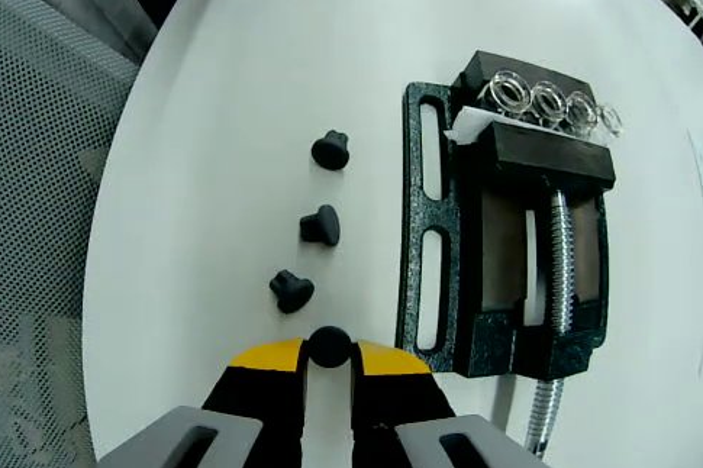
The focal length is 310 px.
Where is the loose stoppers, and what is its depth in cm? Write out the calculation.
Location: (321, 226)
Edge pixels: (300, 226), (339, 226)
Apparent size = 339 - 300 = 39 px
Physical size: about 1.8 cm
Distance = focal length * physical size / apparent size = 310 * 1.8 / 39 = 14.3 cm
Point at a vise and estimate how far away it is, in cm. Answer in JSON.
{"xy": [512, 247], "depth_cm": 11.3}
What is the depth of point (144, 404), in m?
0.119
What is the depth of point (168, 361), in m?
0.127
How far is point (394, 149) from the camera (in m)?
0.155
